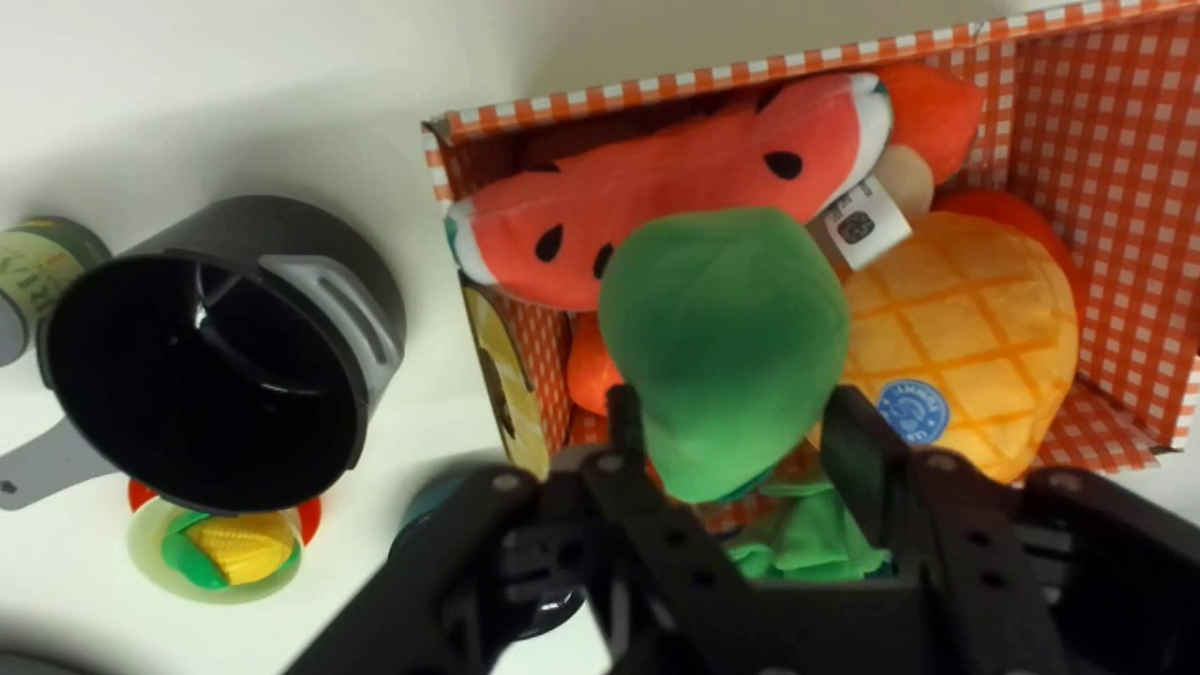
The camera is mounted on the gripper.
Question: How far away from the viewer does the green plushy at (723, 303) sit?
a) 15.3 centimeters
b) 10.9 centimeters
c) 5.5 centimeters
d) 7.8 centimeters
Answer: a

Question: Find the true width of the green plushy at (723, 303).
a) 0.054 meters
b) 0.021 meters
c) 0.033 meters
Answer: a

